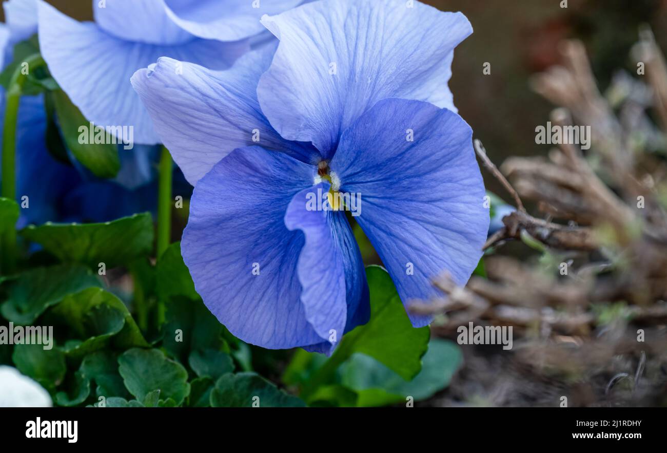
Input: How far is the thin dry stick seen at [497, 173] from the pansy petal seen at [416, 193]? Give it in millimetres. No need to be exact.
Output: 18 mm
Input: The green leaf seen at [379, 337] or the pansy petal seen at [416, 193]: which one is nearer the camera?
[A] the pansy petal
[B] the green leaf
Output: A
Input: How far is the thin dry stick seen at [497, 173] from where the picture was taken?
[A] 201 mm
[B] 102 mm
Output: A
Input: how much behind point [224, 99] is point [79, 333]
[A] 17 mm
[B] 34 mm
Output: B
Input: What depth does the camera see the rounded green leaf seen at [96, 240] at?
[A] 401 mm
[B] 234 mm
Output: B
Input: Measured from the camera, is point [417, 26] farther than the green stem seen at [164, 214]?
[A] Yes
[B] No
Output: B
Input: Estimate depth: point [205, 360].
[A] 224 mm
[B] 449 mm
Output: A
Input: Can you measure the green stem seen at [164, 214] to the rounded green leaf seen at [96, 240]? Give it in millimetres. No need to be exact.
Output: 19 mm
